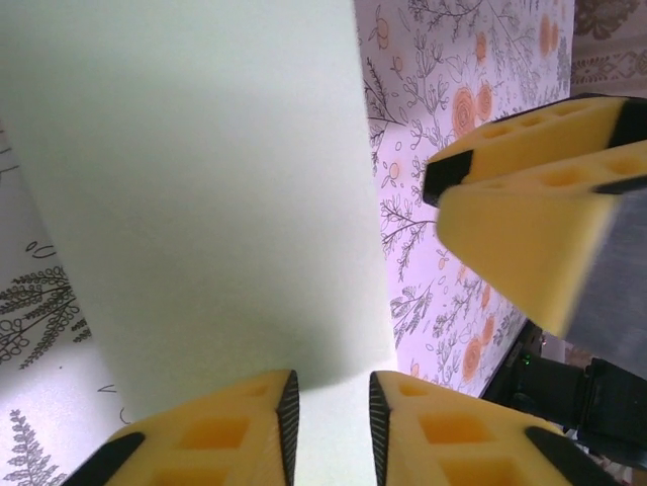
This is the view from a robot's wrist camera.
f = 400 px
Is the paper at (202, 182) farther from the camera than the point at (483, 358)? no
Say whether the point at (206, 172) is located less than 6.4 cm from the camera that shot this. no
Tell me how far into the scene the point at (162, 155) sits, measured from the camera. about 9.0 cm
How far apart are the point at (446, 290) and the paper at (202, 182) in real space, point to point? about 22.8 cm
